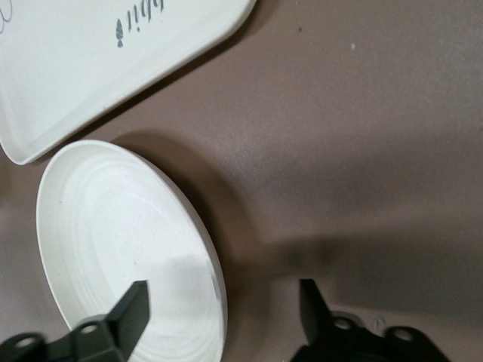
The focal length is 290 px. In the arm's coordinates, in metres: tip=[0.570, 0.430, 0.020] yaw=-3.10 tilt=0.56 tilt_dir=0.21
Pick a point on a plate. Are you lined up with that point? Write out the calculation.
Plate: pixel (114, 234)
Going straight down, the gripper lands at: (243, 272)
Offset right in the picture ≈ -0.115 m
Offset up in the picture ≈ 0.005 m
Picture right, in the arm's axes = (cos(yaw), sin(yaw)) = (cos(-3.10), sin(-3.10)) = (-0.999, -0.042)
Picture up, in the arm's axes = (-sin(yaw), cos(yaw)) = (0.042, -0.999)
Move = offset right × picture right + offset up × picture up = -0.115 × (-0.999, -0.042) + 0.005 × (0.042, -0.999) = (0.115, 0.000) m
Target = tip + move = (0.570, 0.430) + (0.115, 0.000) = (0.685, 0.430) m
Length of the move = √(0.115² + 0.000²) = 0.115 m
Lined up (within 0.02 m)? 0.115 ≥ 0.02, so no
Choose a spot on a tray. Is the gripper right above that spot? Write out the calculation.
Tray: pixel (99, 61)
Going straight down, the gripper lands at: (243, 272)
Offset right in the picture ≈ -0.115 m
Offset up in the picture ≈ 0.135 m
Picture right, in the arm's axes = (cos(yaw), sin(yaw)) = (cos(-3.10), sin(-3.10)) = (-0.999, -0.042)
Picture up, in the arm's axes = (-sin(yaw), cos(yaw)) = (0.042, -0.999)
Move = offset right × picture right + offset up × picture up = -0.115 × (-0.999, -0.042) + 0.135 × (0.042, -0.999) = (0.121, -0.130) m
Target = tip + move = (0.570, 0.430) + (0.121, -0.130) = (0.691, 0.300) m
Length of the move = √(0.121² + (-0.130)²) = 0.178 m
Lined up (within 0.02 m)? 0.178 ≥ 0.02, so no
